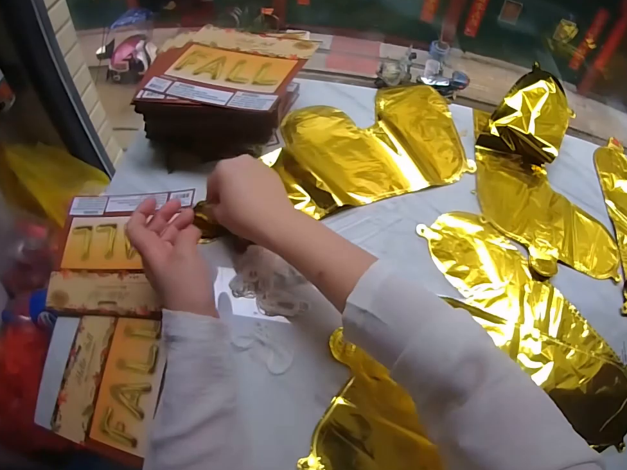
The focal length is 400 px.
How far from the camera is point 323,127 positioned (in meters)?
0.57

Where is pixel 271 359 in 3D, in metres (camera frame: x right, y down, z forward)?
(-0.047, 0.130, 0.404)

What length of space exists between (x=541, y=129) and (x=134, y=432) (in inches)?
26.98

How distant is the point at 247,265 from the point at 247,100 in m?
0.20

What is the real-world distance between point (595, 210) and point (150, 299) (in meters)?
0.65

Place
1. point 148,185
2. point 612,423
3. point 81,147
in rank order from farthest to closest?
point 81,147
point 148,185
point 612,423

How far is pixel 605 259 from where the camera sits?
46.5 cm

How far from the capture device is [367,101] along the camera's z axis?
0.60 meters

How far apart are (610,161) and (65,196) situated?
1184 millimetres

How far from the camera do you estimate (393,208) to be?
0.50 metres

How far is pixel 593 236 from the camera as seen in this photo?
0.48 meters

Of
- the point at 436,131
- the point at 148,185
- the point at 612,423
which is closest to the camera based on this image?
the point at 612,423

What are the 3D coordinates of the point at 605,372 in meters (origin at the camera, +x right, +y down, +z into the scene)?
(0.371, 0.175, 0.383)

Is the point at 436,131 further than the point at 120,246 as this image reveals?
Yes

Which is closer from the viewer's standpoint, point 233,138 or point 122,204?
point 122,204

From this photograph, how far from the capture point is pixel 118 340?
1.327 ft

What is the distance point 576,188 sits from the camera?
53.3 centimetres

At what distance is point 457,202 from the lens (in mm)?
512

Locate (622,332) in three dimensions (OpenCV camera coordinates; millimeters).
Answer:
(422, 131, 412)

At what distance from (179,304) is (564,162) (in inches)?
24.14

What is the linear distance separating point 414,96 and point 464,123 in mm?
95

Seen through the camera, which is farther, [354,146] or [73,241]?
[354,146]

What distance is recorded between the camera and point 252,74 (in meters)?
0.48
